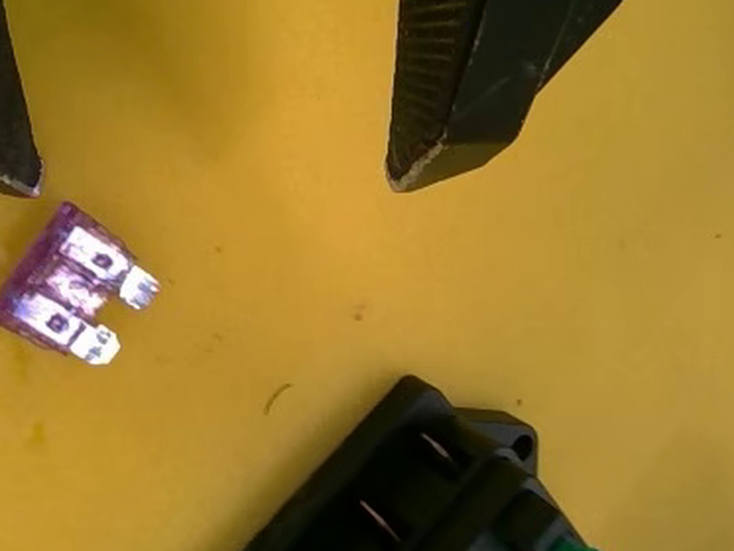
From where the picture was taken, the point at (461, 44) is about 6.7 centimeters away.
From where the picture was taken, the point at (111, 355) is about 10.6 centimeters away.
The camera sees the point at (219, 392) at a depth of 11.8 centimeters.
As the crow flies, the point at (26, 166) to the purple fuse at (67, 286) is 1.7 centimeters.
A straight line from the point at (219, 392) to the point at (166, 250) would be 2.4 centimeters long.
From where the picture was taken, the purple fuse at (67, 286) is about 9.8 centimeters away.
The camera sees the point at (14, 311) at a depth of 9.5 centimeters.
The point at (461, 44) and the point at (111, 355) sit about 6.7 centimeters from each other.
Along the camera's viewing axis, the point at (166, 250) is 10.9 centimeters out.
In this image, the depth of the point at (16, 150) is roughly 9.3 centimeters.
